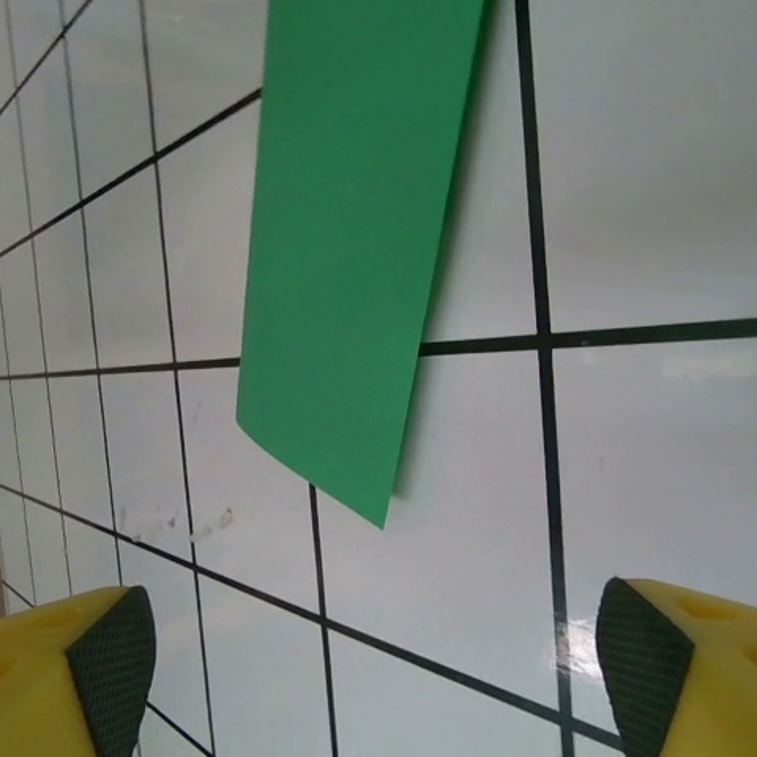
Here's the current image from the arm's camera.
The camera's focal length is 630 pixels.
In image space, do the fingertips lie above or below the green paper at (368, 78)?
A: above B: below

B

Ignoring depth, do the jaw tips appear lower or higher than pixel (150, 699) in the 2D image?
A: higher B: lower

A

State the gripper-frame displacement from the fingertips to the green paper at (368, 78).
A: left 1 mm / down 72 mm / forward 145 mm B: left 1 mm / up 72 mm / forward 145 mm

B

